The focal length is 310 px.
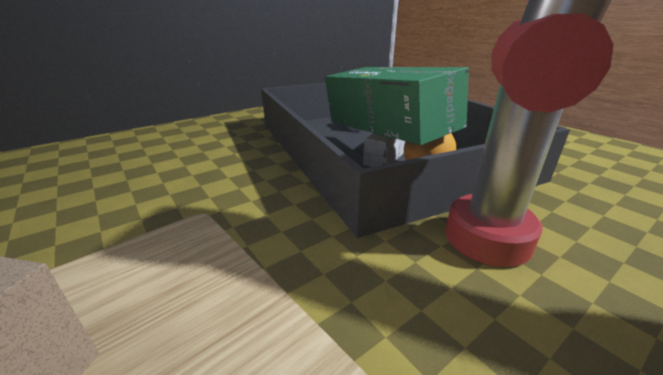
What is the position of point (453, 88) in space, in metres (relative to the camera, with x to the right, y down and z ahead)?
(0.138, -0.111, 0.354)

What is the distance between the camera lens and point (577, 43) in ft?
0.654

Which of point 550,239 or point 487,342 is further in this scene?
point 550,239

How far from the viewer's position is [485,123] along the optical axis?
1.644 feet

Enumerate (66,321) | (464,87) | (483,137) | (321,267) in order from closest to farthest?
(66,321) < (321,267) < (464,87) < (483,137)

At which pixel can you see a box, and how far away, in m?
(400,101), 0.356 m

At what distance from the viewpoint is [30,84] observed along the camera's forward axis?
1.702 ft

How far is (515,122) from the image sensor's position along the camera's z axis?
0.243m

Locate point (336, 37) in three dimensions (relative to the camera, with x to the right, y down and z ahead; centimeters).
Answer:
(1.3, -39.3, 82.7)

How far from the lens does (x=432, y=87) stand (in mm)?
336

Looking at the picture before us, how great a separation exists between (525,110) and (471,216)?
0.352 ft

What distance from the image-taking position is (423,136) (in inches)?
13.85

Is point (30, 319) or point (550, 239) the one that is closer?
point (30, 319)

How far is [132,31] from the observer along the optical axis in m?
0.571

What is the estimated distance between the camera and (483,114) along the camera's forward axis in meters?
0.500

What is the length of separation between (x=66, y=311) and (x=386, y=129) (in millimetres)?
341

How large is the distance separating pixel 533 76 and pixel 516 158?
2.61 inches

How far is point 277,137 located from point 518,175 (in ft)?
1.330
